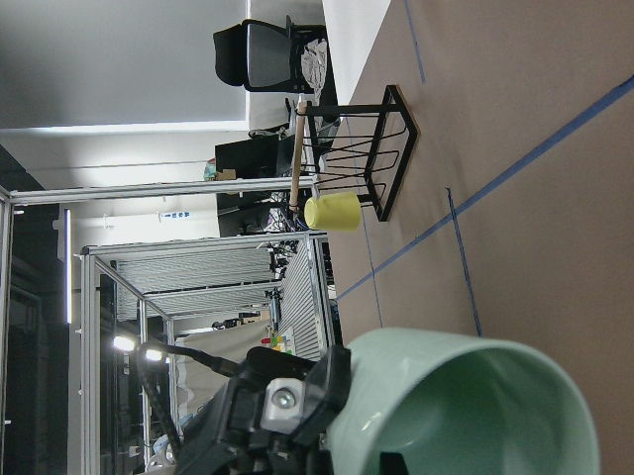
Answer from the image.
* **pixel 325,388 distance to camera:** 15 centimeters
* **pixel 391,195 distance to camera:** 83 centimeters
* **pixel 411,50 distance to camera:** 71 centimeters
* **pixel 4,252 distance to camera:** 127 centimeters
